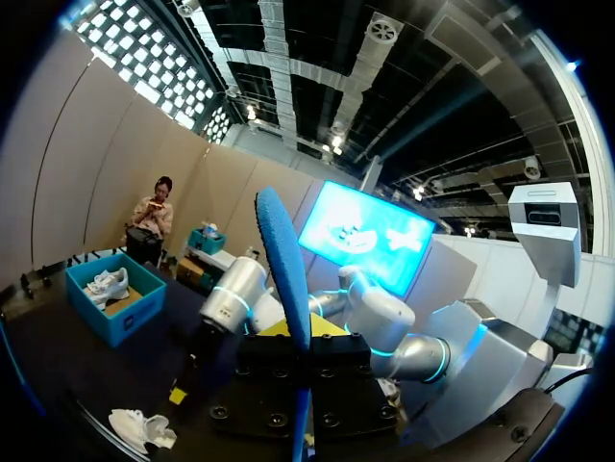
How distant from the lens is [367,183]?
626.8cm

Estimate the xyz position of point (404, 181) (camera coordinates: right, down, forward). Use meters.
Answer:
(3.558, -1.965, 6.589)

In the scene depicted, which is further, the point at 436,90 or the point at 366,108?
the point at 366,108

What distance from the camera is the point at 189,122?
16.131 feet

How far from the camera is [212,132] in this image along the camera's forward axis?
6147 millimetres

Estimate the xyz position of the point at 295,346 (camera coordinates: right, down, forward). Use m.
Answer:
(-0.005, 0.050, 0.081)

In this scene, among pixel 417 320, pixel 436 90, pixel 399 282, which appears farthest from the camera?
pixel 436 90

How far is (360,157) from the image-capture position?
263.85 inches

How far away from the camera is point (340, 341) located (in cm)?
8.5

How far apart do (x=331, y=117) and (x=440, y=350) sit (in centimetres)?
649.6

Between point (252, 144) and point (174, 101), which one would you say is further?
point (252, 144)

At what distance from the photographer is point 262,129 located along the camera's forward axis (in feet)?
24.027

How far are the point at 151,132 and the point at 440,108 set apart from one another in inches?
190.39

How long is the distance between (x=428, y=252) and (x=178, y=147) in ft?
11.028

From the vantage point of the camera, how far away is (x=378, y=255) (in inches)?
61.02

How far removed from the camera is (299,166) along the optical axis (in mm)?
7454

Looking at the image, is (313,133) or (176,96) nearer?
(176,96)

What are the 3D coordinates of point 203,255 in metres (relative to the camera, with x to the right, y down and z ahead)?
(-0.997, 0.192, 1.794)

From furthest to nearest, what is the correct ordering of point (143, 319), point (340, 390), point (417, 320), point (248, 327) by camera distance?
1. point (417, 320)
2. point (143, 319)
3. point (248, 327)
4. point (340, 390)

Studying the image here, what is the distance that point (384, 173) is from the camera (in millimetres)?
6784

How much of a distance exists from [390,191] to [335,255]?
6714mm

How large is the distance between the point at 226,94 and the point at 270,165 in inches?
231.59

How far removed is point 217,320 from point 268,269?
2011 millimetres
